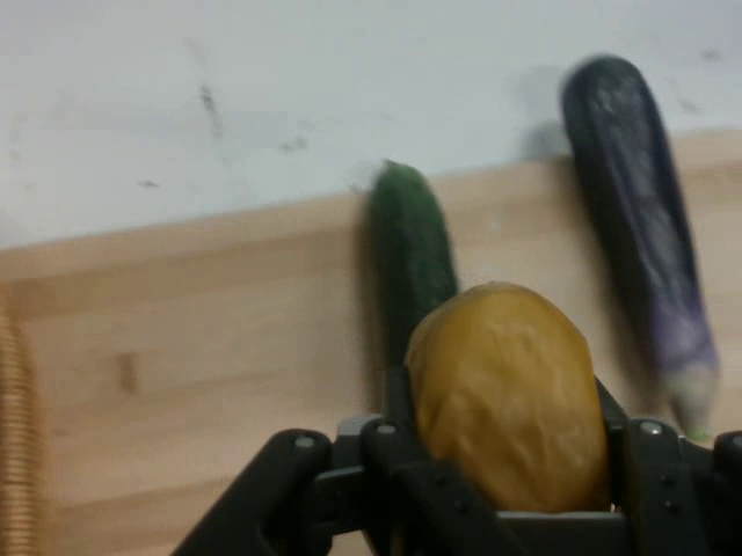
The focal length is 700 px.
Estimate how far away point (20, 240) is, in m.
0.377
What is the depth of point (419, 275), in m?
0.319
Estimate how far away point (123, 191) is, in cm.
38.5
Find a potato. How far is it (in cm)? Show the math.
Location: (509, 395)
Opposite edges: (415, 416), (596, 388)
Apparent span = sqrt((596 - 415)^2 + (416 - 388)^2) = 183 px
Physical span ≈ 3.9 cm
Depth = focal length * physical span / apparent span = 700 * 3.9 / 183 = 14.9 cm
